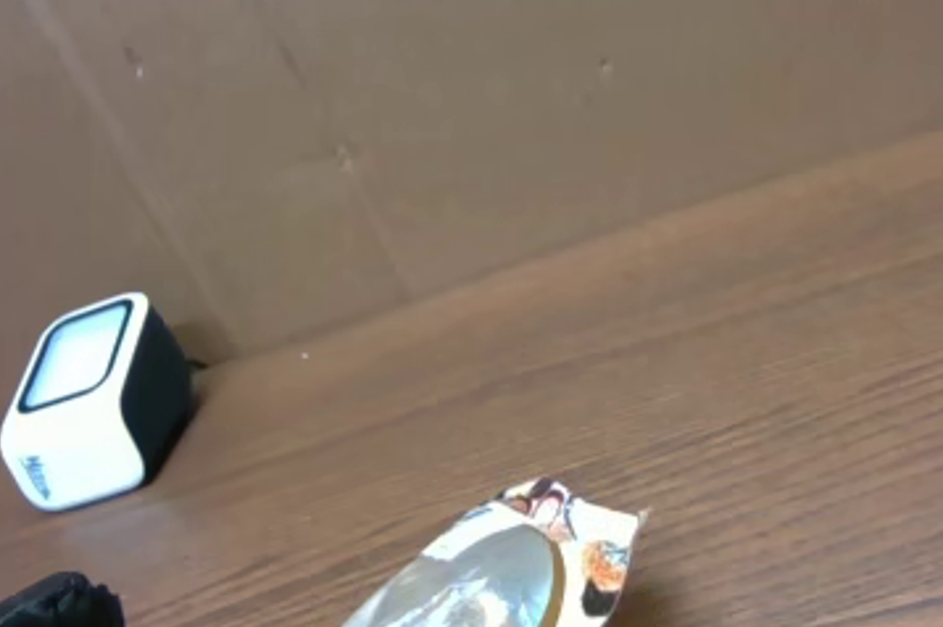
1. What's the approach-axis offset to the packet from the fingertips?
Roughly 5.3 inches.
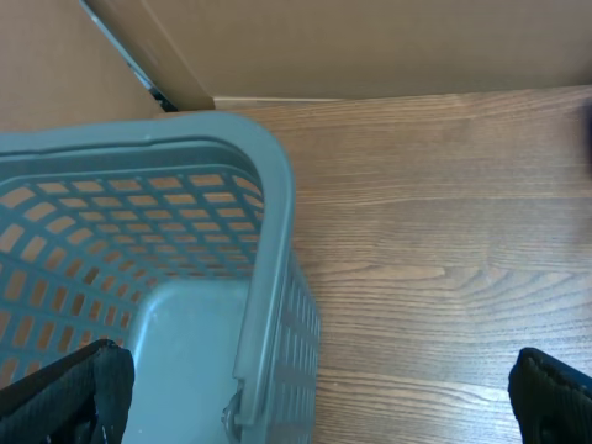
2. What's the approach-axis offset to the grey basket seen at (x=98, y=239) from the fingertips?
Roughly 10.9 inches.
